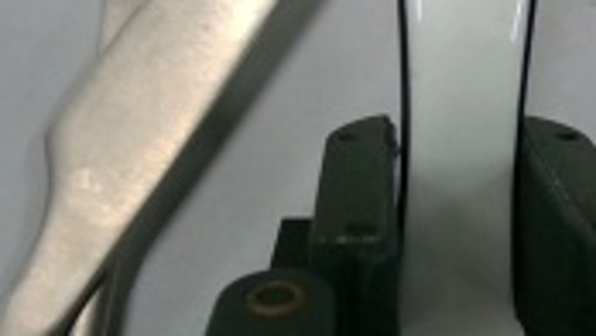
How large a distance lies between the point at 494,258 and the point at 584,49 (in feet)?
0.207

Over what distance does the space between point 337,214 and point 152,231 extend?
6.2 centimetres

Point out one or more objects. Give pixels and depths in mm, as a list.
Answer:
- steel knife [176, 42]: 126 mm

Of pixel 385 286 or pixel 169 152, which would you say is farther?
pixel 169 152

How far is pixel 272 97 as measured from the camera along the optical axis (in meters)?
0.135

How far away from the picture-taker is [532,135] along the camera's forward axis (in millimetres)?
93

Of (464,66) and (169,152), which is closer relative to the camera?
(464,66)

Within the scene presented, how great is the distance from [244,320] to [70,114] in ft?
0.231

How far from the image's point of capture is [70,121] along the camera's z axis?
126 mm

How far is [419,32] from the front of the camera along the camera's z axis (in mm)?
91

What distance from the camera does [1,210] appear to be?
0.135 metres

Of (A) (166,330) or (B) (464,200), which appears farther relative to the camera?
(A) (166,330)

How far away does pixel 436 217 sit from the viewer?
0.090 meters

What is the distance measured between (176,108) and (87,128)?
0.015 metres

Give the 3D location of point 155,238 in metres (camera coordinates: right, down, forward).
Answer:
(-0.024, 0.012, 0.133)

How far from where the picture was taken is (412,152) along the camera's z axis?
0.091 m

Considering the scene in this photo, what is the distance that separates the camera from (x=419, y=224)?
0.091 metres

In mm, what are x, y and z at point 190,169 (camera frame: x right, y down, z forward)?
(-18, 0, 134)
